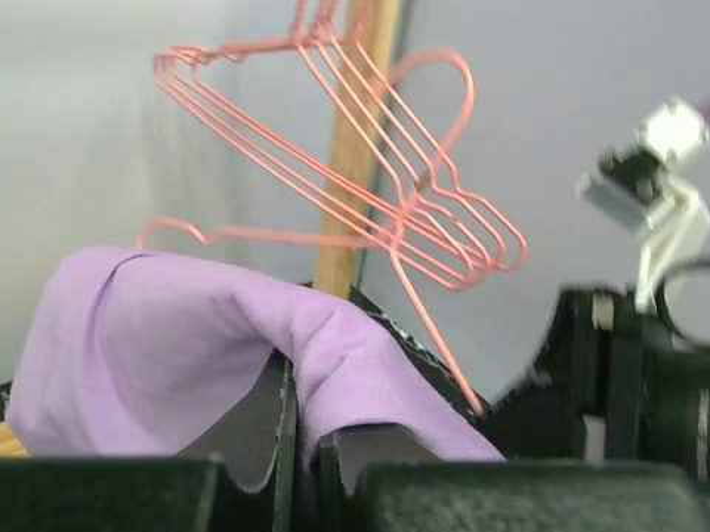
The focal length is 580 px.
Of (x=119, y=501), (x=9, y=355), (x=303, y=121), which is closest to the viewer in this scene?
(x=119, y=501)

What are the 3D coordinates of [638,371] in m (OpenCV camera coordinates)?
(0.101, 0.038, 0.209)

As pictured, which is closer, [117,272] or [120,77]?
[117,272]

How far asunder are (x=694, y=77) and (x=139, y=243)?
63.4 cm

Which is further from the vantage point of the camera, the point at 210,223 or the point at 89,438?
the point at 210,223

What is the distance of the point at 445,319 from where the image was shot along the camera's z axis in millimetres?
886

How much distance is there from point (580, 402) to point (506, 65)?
1.897 feet

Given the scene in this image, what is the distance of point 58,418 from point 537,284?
0.67 metres

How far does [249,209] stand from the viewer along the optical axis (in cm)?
83.2

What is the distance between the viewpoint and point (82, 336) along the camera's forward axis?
0.15m

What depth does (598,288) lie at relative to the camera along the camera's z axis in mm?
232

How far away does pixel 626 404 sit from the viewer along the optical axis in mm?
209

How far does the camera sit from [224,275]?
0.14 metres

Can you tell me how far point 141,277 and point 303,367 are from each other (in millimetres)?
64

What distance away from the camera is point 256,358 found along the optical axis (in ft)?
0.45

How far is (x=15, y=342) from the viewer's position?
2.296ft

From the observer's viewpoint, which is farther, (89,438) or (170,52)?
(170,52)

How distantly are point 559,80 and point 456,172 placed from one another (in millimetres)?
174

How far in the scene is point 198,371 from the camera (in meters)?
0.14

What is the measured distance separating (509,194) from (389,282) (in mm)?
281

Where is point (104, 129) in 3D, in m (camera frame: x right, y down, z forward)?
(-0.283, -0.154, 0.638)

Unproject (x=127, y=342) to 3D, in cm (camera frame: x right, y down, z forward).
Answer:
(-6.0, 2.0, 14.9)

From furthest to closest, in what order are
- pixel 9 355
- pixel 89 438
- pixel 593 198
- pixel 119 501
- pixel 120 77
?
pixel 9 355
pixel 120 77
pixel 593 198
pixel 89 438
pixel 119 501
